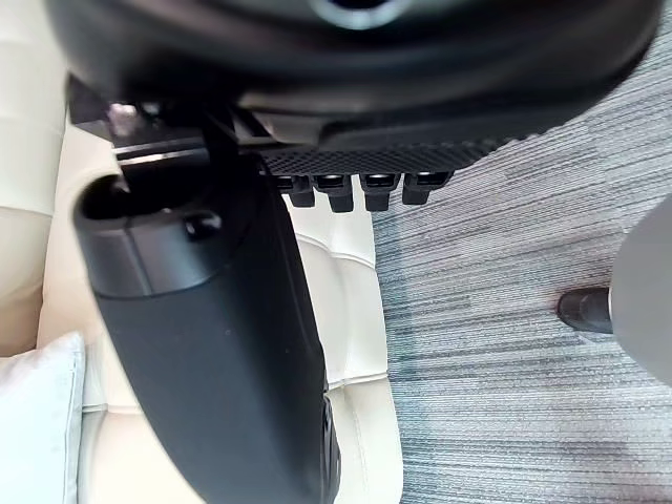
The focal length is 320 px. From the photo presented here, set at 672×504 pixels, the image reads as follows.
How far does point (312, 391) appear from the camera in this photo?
66 millimetres

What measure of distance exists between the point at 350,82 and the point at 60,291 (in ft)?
2.233

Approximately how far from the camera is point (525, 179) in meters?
0.597

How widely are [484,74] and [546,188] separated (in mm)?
650

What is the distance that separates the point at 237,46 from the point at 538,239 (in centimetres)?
64.7

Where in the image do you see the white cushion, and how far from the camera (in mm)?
(36, 421), 374 mm

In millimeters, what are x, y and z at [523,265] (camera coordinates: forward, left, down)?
(577, -328, 12)

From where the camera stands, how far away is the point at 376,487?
0.432 metres

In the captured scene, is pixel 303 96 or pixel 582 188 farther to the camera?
pixel 582 188

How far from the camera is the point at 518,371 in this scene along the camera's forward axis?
56.4 cm

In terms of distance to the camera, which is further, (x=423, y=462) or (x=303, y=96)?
(x=423, y=462)

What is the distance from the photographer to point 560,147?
1.890 ft

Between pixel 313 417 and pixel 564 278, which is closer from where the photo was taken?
pixel 313 417

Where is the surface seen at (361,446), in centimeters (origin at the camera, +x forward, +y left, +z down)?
(42.2, -2.4, 25.0)

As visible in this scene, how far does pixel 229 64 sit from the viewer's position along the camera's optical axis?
0.126 ft

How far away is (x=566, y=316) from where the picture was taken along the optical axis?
0.527 meters

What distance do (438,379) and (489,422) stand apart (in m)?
0.110

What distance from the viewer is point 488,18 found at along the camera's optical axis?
0.115 feet
